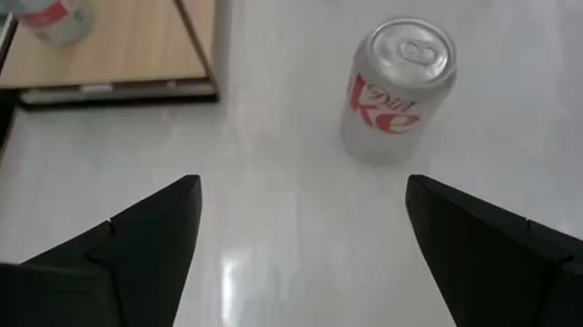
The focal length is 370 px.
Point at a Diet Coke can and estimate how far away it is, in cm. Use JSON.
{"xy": [396, 91], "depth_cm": 22.3}
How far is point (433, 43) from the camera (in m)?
0.230
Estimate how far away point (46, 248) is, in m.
0.312
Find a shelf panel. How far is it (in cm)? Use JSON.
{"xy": [110, 0], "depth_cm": 36.6}
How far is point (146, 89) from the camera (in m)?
0.345
